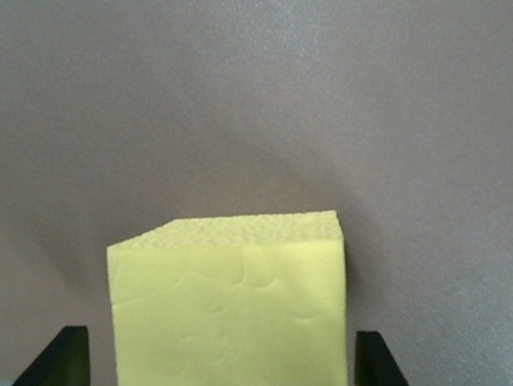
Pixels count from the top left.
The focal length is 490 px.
Query: How far should you strafe to line up with the yellow block at column 230, row 303, in millimeters? Count right as positive.
Result: 5
Query: Up or down from the gripper's aim in the wrist cam: how far to the yellow block at column 230, row 303, in millimeters? Positive means up.
Result: 34
